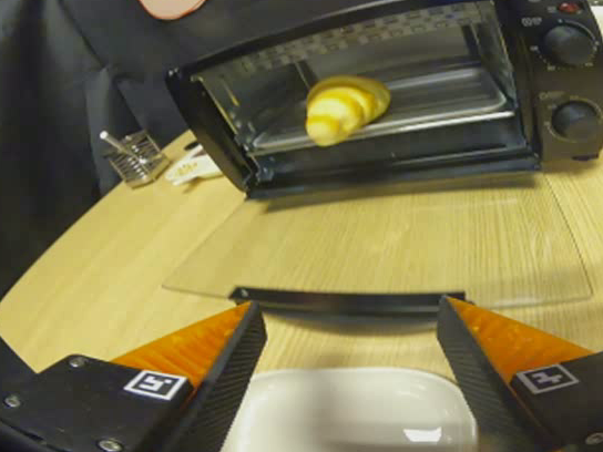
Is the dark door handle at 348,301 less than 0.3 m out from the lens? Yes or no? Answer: yes
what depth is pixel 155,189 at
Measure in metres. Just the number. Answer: 0.651
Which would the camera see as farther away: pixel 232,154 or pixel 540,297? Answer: pixel 232,154
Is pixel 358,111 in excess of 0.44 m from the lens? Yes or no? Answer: no
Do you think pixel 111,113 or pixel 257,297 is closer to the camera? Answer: pixel 257,297
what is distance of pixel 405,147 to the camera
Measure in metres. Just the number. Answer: 0.290
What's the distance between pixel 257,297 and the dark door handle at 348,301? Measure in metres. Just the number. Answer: 0.060
